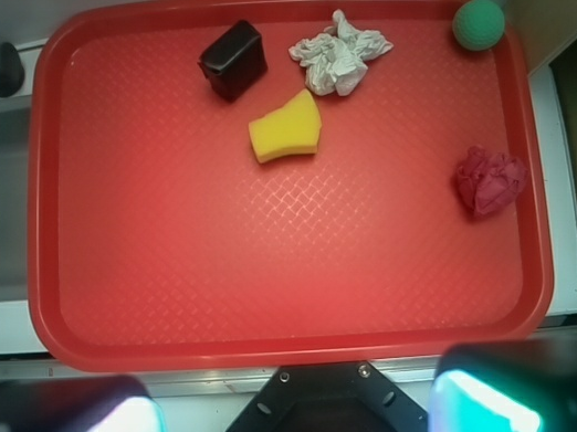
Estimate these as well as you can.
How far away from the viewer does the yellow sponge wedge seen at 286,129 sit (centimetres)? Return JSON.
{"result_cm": 26.4}
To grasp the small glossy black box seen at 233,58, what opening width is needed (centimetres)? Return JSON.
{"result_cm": 5.0}
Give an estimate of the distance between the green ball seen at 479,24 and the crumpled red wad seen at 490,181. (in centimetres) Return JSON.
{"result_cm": 13.5}
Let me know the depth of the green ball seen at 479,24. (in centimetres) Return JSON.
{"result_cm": 27.5}
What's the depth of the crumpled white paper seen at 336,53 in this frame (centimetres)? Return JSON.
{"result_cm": 26.2}
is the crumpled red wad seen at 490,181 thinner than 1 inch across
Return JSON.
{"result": false}
